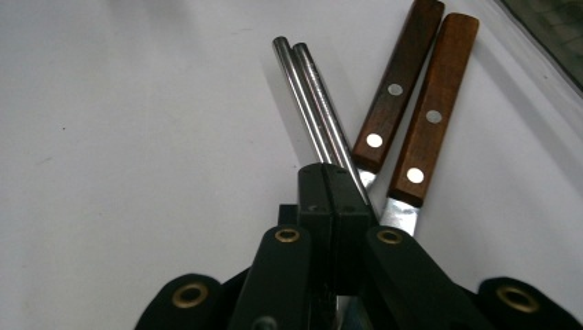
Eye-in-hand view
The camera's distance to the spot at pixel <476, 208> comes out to 4.5 inches.
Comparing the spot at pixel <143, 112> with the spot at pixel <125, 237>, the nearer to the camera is the spot at pixel <125, 237>.
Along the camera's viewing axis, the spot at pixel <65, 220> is 4.6 inches out.
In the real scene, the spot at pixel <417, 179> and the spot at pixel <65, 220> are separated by 5.4 inches, point to point.
